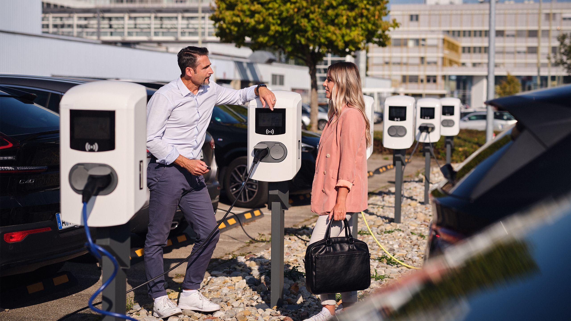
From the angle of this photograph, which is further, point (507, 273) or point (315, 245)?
point (315, 245)

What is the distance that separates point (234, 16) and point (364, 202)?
66.8 ft

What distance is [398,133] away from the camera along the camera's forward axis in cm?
771

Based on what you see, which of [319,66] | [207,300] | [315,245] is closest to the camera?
[315,245]

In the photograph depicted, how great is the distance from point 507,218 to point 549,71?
54.1 meters

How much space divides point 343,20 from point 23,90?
58.5ft

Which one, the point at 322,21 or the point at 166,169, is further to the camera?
the point at 322,21

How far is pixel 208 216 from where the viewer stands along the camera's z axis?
3.96 metres

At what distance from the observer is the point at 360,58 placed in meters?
37.5

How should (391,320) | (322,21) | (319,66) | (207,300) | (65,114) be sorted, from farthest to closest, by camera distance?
(319,66)
(322,21)
(207,300)
(65,114)
(391,320)

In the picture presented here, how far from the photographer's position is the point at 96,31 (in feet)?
228

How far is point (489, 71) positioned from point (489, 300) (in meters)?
15.7

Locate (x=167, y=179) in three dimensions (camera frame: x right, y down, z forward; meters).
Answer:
(-0.82, 0.14, 3.74)

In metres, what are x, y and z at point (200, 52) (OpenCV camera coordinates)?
(-0.61, -0.78, 3.83)

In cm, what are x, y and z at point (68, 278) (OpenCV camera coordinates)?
(-195, 106, 480)

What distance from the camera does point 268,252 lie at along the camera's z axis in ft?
19.2

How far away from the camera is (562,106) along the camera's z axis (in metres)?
1.96

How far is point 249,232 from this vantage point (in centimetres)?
683

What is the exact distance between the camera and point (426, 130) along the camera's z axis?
347 inches

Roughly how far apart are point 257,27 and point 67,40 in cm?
890

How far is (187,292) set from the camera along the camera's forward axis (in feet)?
13.1

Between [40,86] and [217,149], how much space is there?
2.91m

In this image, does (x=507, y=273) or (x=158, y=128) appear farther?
(x=158, y=128)
